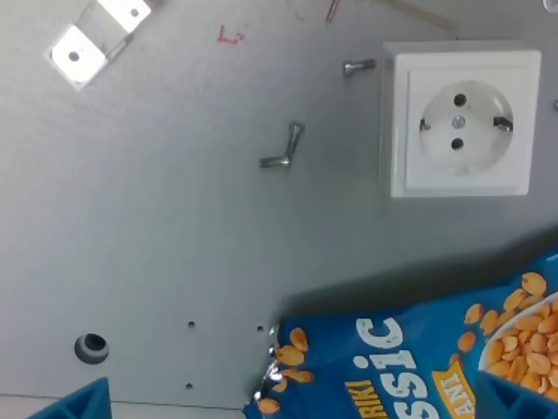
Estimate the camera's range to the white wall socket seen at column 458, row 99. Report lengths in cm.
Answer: 33.7 centimeters or so.
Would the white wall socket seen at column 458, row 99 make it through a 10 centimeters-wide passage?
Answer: Yep.
